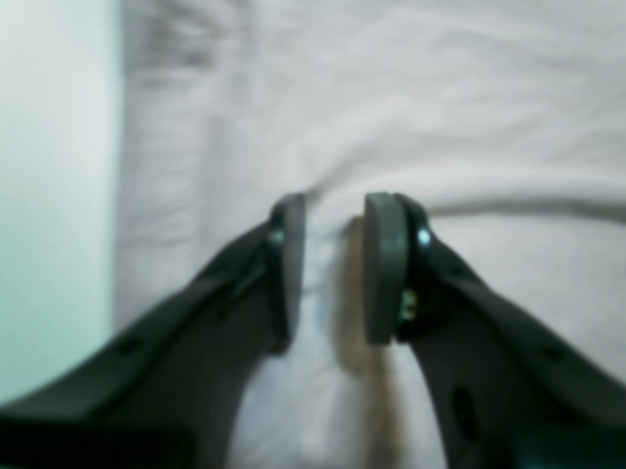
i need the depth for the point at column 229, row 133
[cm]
12 cm
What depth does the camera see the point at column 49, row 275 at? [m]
0.10 m
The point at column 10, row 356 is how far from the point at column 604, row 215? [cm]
22 cm
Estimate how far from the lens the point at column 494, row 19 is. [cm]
15 cm
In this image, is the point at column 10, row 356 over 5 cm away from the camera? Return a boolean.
true
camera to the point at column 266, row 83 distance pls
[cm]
12 cm
